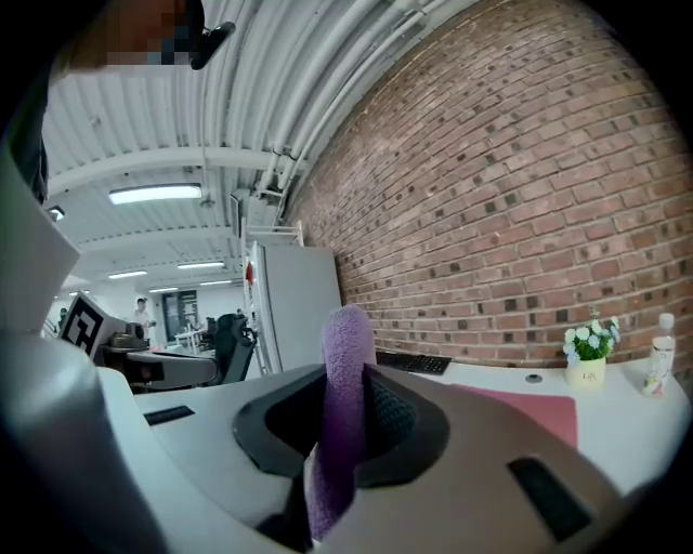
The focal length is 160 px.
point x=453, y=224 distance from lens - 0.576 m
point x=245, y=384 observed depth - 0.065 m
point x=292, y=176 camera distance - 1.552 m
